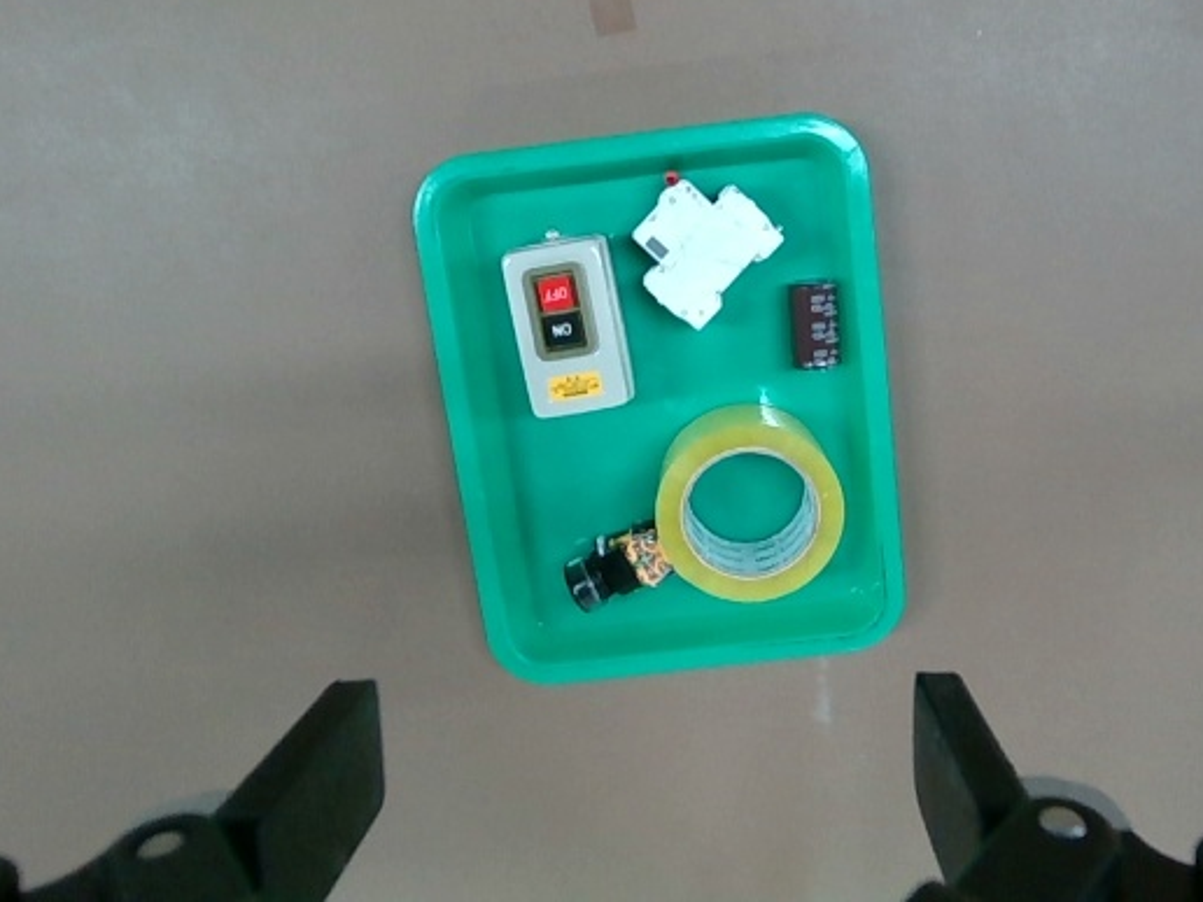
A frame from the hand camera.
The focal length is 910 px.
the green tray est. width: 264 mm
